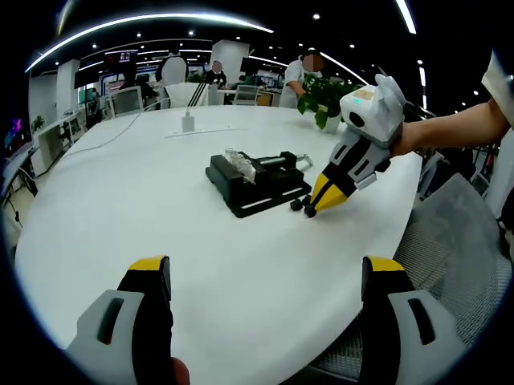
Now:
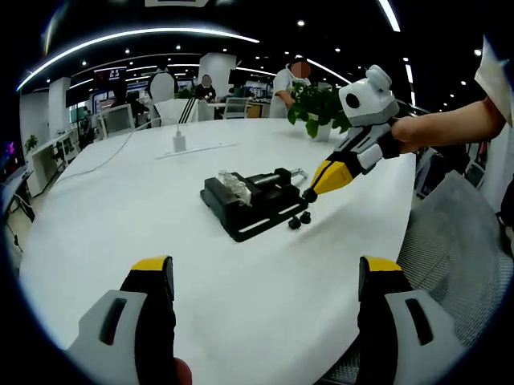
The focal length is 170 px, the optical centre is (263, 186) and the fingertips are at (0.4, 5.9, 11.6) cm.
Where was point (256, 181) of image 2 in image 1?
[262, 161]
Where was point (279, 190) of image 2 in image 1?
[283, 172]
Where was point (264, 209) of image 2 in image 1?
[267, 189]
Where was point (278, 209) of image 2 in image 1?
[281, 191]
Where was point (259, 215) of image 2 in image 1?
[262, 194]
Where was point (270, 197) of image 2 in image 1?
[274, 178]
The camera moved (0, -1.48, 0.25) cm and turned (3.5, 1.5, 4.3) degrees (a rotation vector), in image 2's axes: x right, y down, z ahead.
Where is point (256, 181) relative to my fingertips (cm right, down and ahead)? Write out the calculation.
Same point in image 1: (262, 161)
Lens distortion: small
Corrected for the turn = (262, 161) rotated by (-3.5, -1.5, -4.3) degrees = (256, 172)
Shift in y = 172 - 181 = -9 px, too small to triangulate
Estimated depth ~ 28.0 cm
Right of the camera = (x - centre x) * depth / focal length = (256 - 263) * 28.0 / 170 = -1.2 cm
Down from the camera = (y - centre y) * depth / focal length = (181 - 186) * 28.0 / 170 = -0.8 cm
From the fingertips = (right, down, depth) - fingertips = (-1.2, -0.8, 28.0) - (0.4, 5.9, 11.6) = (-1.6, -6.7, 16.4) cm
Between the fingers? no
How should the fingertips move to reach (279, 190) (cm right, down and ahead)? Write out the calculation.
Same point in image 1: (283, 172)
Lens distortion: small
Corrected for the turn = (283, 172) rotated by (-3.5, -1.5, -4.3) degrees = (278, 181)
Shift in y = 181 - 190 = -9 px, too small to triangulate
Estimated depth ~ 28.8 cm
Right of the camera = (x - centre x) * depth / focal length = (279 - 263) * 28.8 / 170 = 2.7 cm
Down from the camera = (y - centre y) * depth / focal length = (190 - 186) * 28.8 / 170 = 0.7 cm
From the fingertips = (right, down, depth) - fingertips = (2.7, 0.7, 28.8) - (0.4, 5.9, 11.6) = (2.3, -5.2, 17.2) cm
Between the fingers? no
